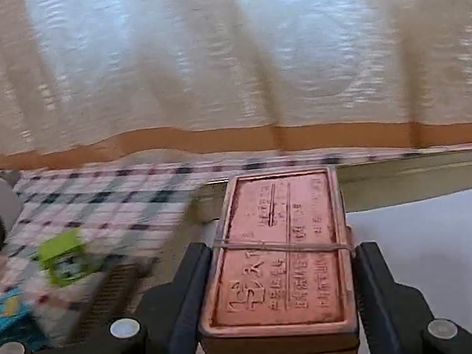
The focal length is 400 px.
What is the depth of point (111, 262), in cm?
31.0
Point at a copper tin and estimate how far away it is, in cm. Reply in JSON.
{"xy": [273, 307], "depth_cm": 9.6}
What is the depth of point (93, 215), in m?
0.384
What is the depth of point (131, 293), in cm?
26.7
